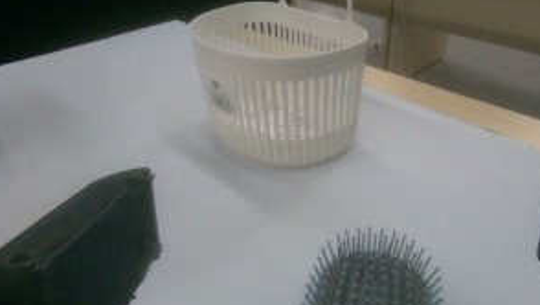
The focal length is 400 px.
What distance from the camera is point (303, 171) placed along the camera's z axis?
33.8cm

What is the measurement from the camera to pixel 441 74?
2076mm

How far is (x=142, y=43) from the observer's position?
62.2 centimetres

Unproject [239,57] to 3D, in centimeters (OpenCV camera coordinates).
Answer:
(-2.1, -6.8, 29.0)

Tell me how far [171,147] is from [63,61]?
0.975ft

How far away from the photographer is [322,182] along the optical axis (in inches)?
12.76

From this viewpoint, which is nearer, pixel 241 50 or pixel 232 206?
pixel 232 206

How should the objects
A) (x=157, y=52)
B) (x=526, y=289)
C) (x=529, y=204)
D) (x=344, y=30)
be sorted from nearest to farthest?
(x=526, y=289) → (x=529, y=204) → (x=344, y=30) → (x=157, y=52)

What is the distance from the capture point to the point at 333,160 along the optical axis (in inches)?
13.67

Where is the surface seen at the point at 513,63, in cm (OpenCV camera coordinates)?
(132.2, -48.5, 204.2)

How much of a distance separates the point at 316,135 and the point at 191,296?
0.15m

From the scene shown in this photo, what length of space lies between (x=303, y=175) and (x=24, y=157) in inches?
10.17

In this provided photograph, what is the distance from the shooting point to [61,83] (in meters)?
0.52

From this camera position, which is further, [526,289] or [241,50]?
[241,50]

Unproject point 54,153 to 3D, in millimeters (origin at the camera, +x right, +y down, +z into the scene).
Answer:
(-198, 1, 389)

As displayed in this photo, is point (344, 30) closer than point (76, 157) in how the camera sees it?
Yes

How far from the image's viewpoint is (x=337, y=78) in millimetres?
296

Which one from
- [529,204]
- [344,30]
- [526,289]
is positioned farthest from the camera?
[344,30]

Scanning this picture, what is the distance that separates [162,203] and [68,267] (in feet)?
0.86

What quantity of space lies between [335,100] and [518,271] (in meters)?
0.17

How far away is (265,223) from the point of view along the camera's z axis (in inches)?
11.48

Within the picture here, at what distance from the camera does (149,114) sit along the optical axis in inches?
17.36

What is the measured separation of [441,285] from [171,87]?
37.9cm
